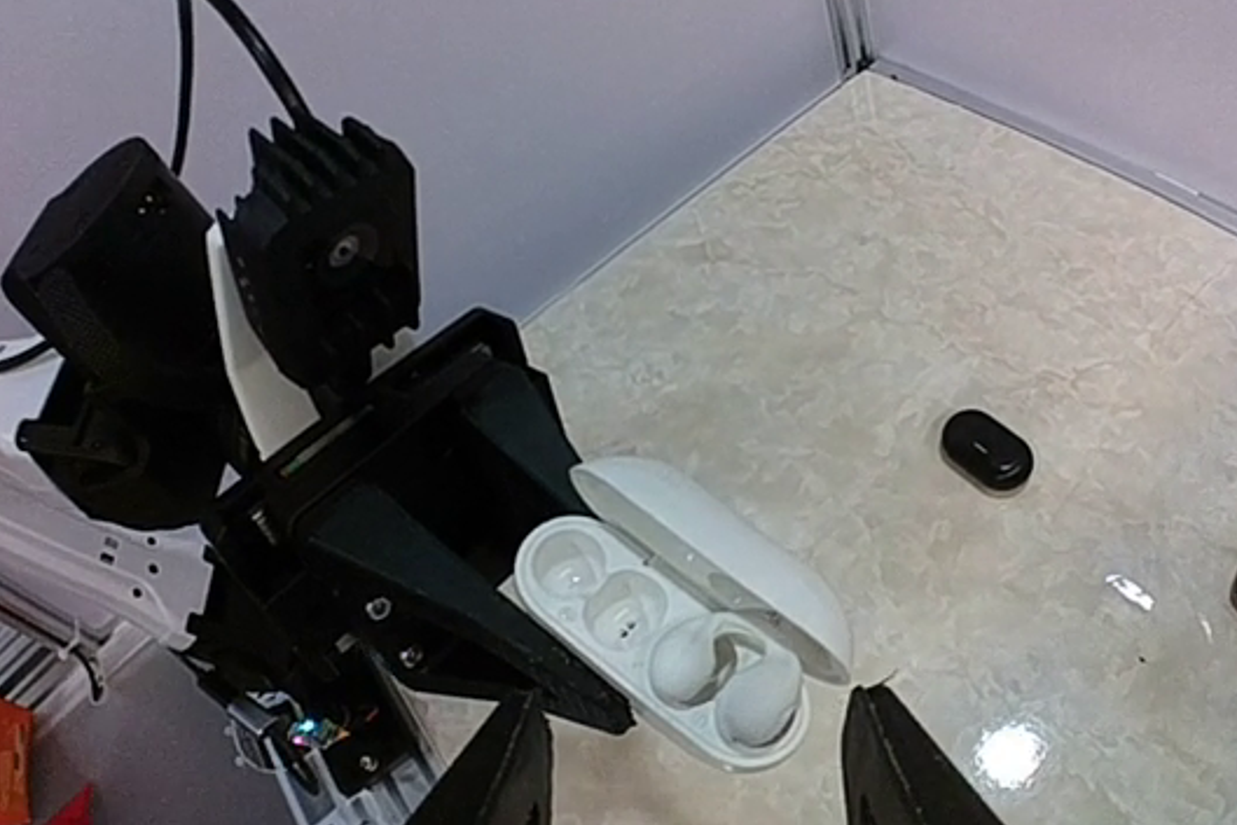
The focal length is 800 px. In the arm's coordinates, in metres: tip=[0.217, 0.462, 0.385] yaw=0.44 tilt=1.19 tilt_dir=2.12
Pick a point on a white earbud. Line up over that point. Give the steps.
White earbud: pixel (695, 669)
Spot straight below the gripper: (766, 780)
Gap right in the image ≈ -0.009 m
Gap up in the image ≈ 0.020 m
Image right, in the arm's axes = (cos(yaw), sin(yaw)) = (cos(0.44), sin(0.44)) = (0.905, 0.426)
Image up, in the arm's axes = (-sin(yaw), cos(yaw)) = (-0.426, 0.905)
Move = gap right × image right + gap up × image up = -0.009 × (0.905, 0.426) + 0.020 × (-0.426, 0.905) = (-0.017, 0.014) m
New position = tip + move = (0.217, 0.462) + (-0.017, 0.014) = (0.200, 0.476) m
Length of the move = √((-0.017)² + 0.014²) = 0.022 m
Lined up to begin with (within 0.02 m)? 0.022 ≥ 0.02, so no
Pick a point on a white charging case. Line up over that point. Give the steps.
White charging case: pixel (665, 555)
Spot straight below the gripper: (766, 780)
Gap right in the image ≈ -0.015 m
Gap up in the image ≈ 0.043 m
Image right, in the arm's axes = (cos(yaw), sin(yaw)) = (cos(0.44), sin(0.44)) = (0.905, 0.426)
Image up, in the arm's axes = (-sin(yaw), cos(yaw)) = (-0.426, 0.905)
Move = gap right × image right + gap up × image up = -0.015 × (0.905, 0.426) + 0.043 × (-0.426, 0.905) = (-0.032, 0.033) m
New position = tip + move = (0.217, 0.462) + (-0.032, 0.033) = (0.185, 0.495) m
Length of the move = √((-0.032)² + 0.033²) = 0.046 m
Lined up to begin with (within 0.02 m)? 0.046 ≥ 0.02, so no
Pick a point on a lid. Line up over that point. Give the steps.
Lid: pixel (648, 501)
Spot straight below the gripper: (766, 780)
Gap right in the image ≈ -0.014 m
Gap up in the image ≈ 0.050 m
Image right, in the arm's axes = (cos(yaw), sin(yaw)) = (cos(0.44), sin(0.44)) = (0.905, 0.426)
Image up, in the arm's axes = (-sin(yaw), cos(yaw)) = (-0.426, 0.905)
Move = gap right × image right + gap up × image up = -0.014 × (0.905, 0.426) + 0.050 × (-0.426, 0.905) = (-0.034, 0.039) m
New position = tip + move = (0.217, 0.462) + (-0.034, 0.039) = (0.183, 0.501) m
Length of the move = √((-0.034)² + 0.039²) = 0.052 m
Lined up to begin with (within 0.02 m)? 0.052 ≥ 0.02, so no
